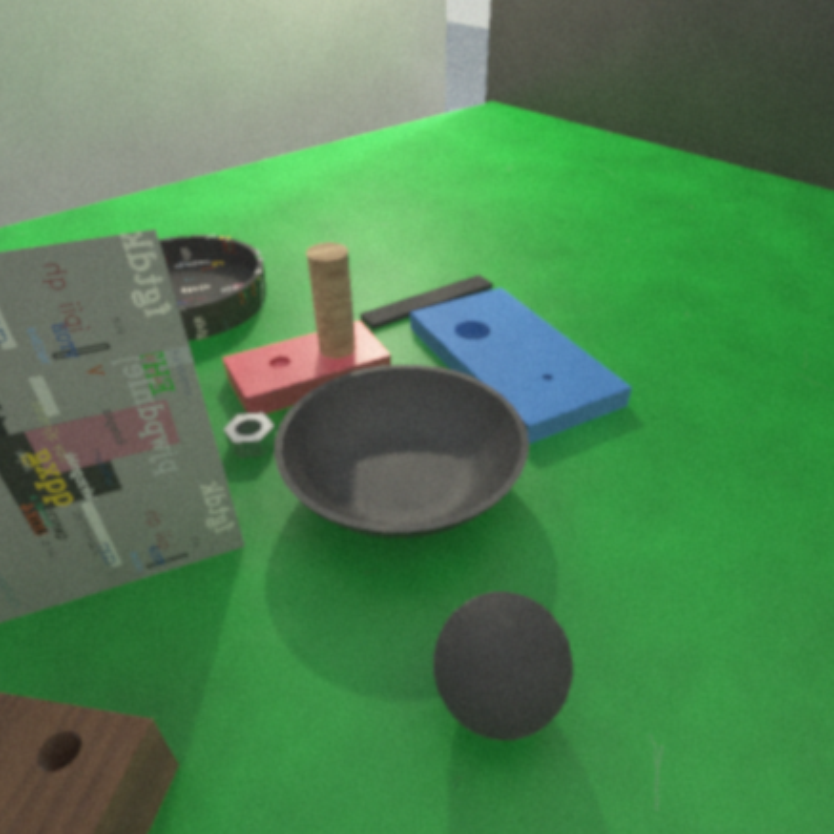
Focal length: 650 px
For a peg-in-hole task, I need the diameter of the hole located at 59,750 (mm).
Approximately 11 millimetres
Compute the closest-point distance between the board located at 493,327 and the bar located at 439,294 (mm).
Approximately 11 millimetres
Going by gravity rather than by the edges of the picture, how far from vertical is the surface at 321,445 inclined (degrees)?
Approximately 47 degrees
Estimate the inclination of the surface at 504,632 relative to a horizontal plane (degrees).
Approximately 8 degrees
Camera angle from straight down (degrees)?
Approximately 51 degrees
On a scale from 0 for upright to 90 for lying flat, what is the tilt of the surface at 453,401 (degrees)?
Approximately 38 degrees
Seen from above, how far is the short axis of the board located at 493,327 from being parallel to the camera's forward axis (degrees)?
Approximately 62 degrees
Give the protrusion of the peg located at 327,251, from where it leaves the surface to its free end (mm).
Approximately 55 millimetres
